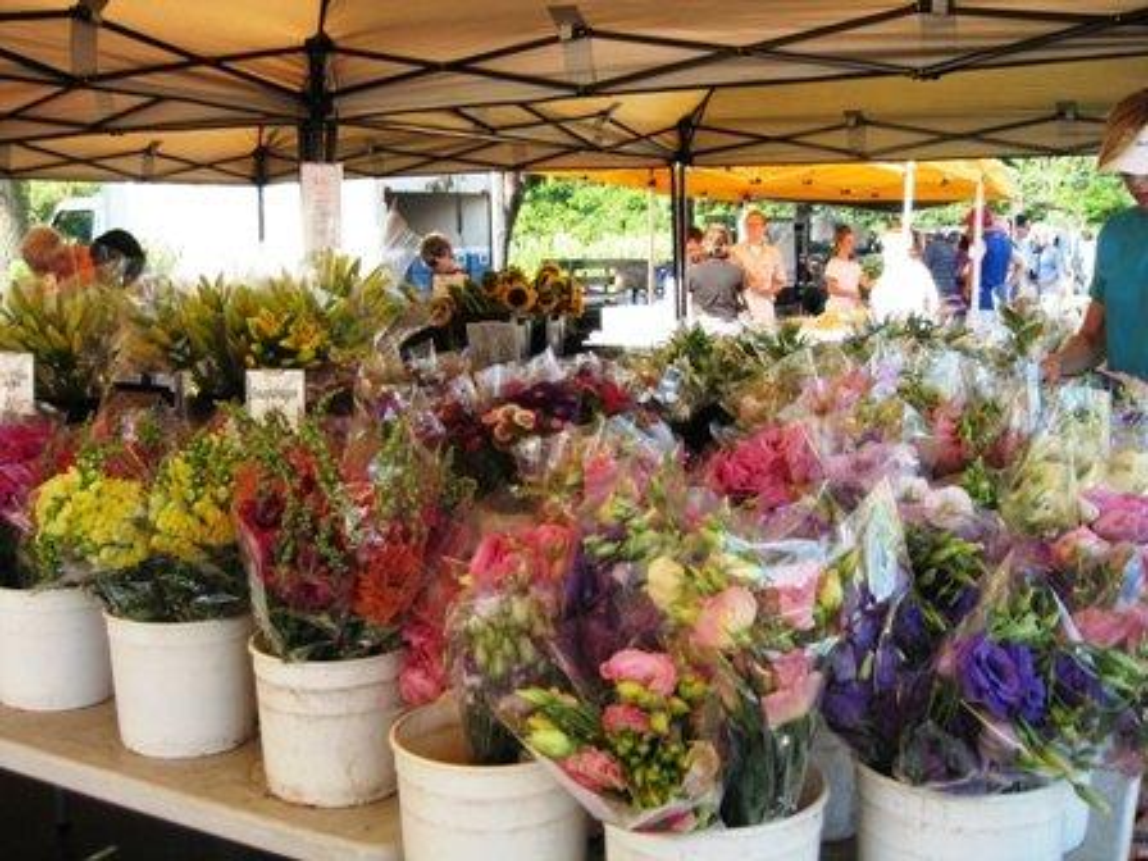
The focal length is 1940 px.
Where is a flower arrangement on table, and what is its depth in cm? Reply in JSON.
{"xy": [682, 662], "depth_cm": 242.4}
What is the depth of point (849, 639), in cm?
249.1
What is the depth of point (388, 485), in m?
2.792
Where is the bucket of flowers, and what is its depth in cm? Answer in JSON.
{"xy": [334, 593], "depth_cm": 274.3}
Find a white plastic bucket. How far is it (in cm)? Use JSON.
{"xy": [326, 729], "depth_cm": 282.1}
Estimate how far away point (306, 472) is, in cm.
279.3
